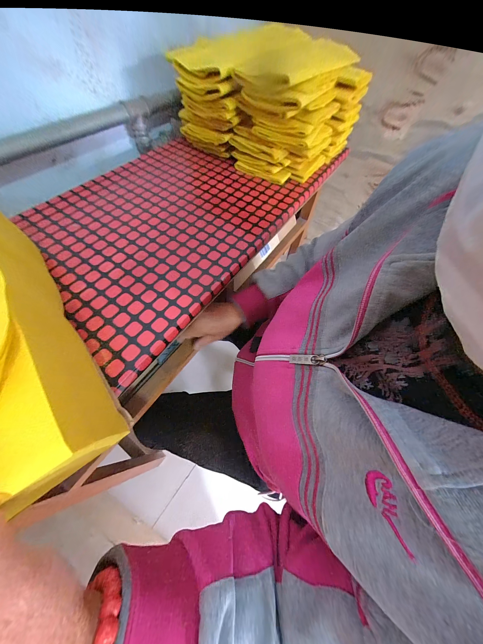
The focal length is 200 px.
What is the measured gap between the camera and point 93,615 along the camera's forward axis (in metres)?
0.12

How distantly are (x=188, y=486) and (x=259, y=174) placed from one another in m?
1.15

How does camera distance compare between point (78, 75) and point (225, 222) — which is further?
point (78, 75)

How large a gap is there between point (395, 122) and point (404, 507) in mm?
1035

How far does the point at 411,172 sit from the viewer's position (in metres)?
0.20

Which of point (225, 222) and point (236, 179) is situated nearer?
point (225, 222)

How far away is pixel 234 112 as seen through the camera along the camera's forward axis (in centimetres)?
42.3

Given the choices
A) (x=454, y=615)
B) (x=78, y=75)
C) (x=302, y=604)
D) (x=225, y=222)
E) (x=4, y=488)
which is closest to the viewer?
(x=454, y=615)

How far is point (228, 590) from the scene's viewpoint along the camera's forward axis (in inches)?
5.96

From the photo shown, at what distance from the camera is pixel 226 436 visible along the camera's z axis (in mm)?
462

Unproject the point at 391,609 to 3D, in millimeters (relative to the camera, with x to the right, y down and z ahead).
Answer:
(77, 147, 104)

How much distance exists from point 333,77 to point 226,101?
0.757 feet

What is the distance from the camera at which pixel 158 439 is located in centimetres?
44.8

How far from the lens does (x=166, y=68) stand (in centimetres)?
51.8

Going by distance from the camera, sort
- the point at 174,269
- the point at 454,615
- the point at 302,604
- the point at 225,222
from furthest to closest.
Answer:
the point at 225,222
the point at 174,269
the point at 302,604
the point at 454,615

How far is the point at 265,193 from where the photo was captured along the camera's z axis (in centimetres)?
45.6

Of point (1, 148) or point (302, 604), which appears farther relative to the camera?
point (1, 148)

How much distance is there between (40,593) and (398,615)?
0.578ft

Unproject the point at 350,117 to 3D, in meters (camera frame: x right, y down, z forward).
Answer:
(0.274, -0.512, 0.509)

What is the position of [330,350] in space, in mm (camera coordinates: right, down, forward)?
(91, 29, 208)

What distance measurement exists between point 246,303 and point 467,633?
34.9 centimetres

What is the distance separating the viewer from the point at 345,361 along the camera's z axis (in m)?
0.20

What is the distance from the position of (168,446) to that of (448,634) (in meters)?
0.46
